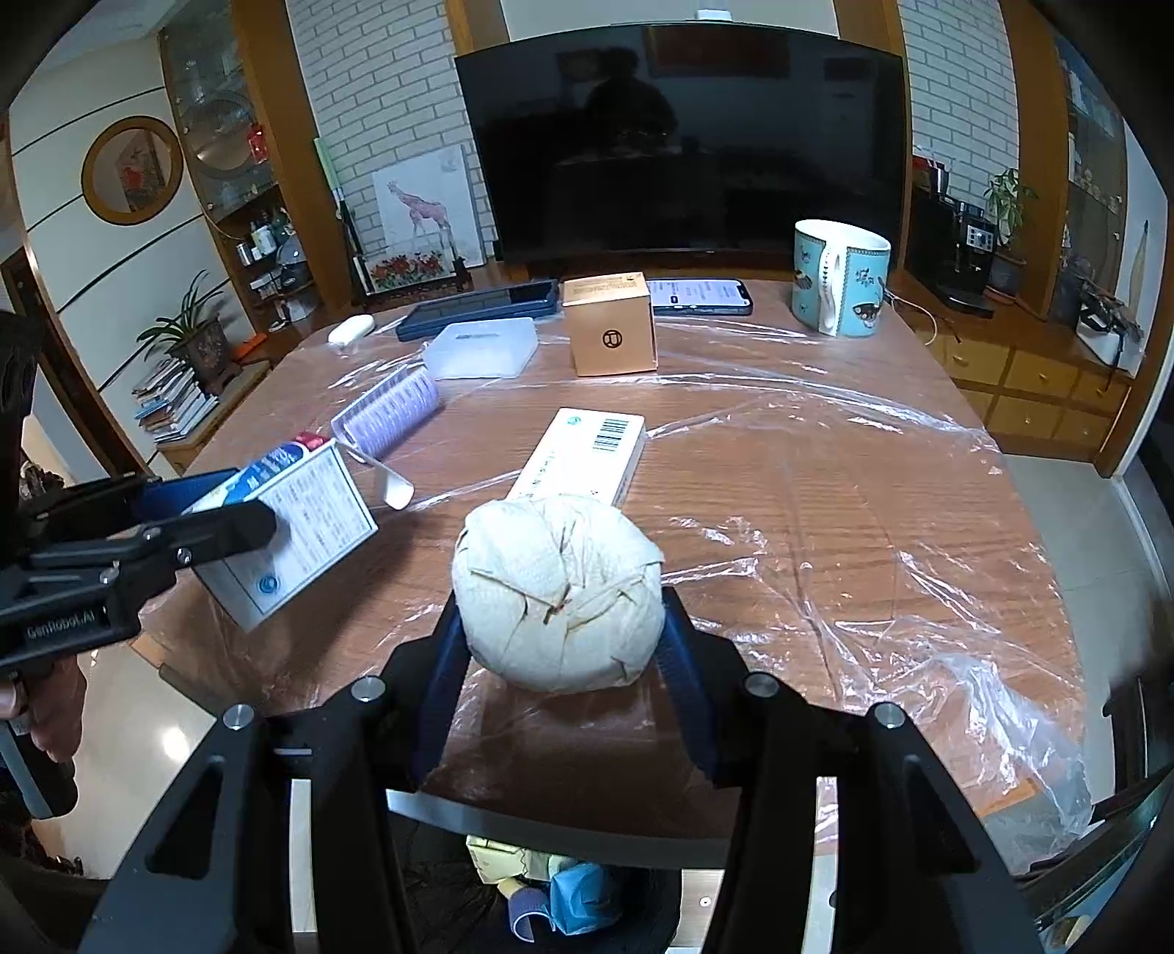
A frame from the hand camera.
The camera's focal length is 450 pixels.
If the image were flipped top to bottom before planning, on which side, right or left, would the mug appear?
[A] right
[B] left

[A] right

Knock the cardboard cube at pixel 609,323 into the ribbed plastic roller: which way does the ribbed plastic roller go on camera, right or left?
[A] right
[B] left

[B] left

Would 'it's to the right of the cardboard cube at pixel 609,323' be a correct hint for locating the ribbed plastic roller in this photo?
[A] yes
[B] no

[B] no

Which way would a fan aimed from the tablet at the phone push the air, left or right as seen by the camera?
[A] left
[B] right

[B] right

Copying the photo's arrangement of the tablet and the phone onto a shelf, which side would the phone occupy, left or right?
[A] left
[B] right

[B] right

